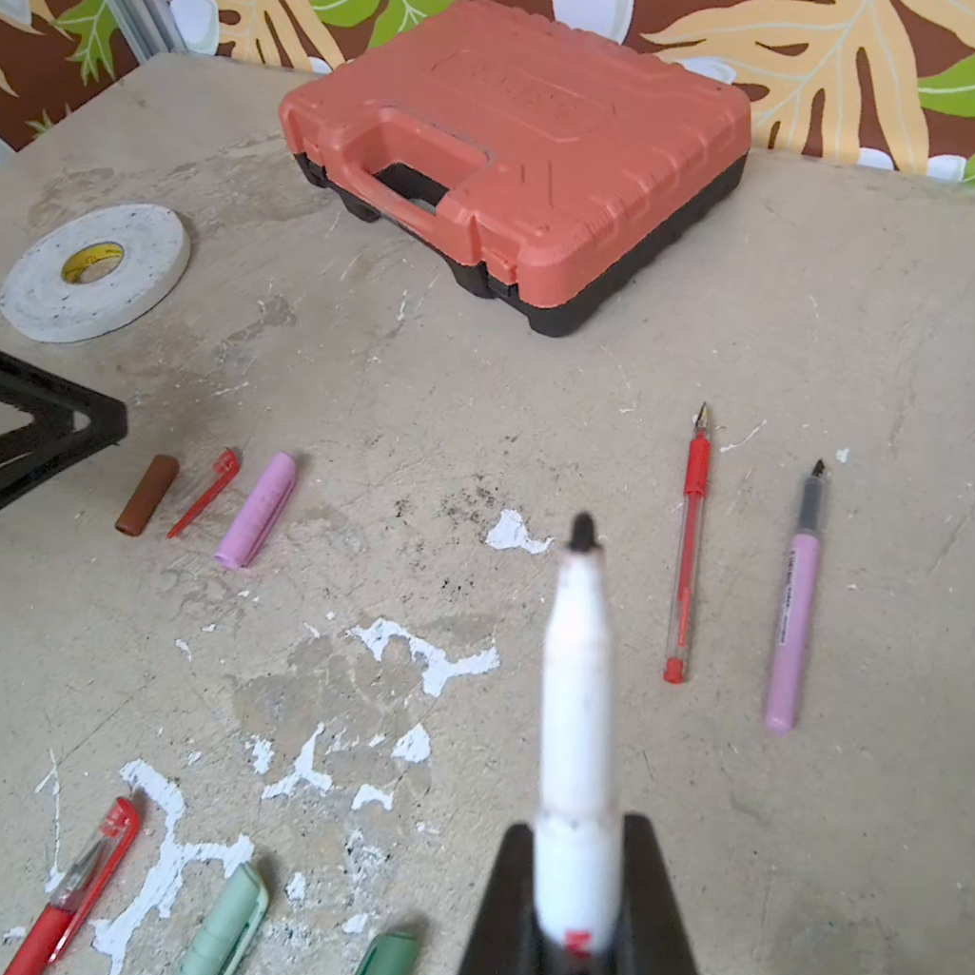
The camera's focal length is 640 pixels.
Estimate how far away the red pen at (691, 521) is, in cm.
30.5
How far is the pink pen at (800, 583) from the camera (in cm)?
28.1
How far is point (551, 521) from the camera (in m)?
0.307
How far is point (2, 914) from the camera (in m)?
0.241
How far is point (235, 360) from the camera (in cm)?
38.5
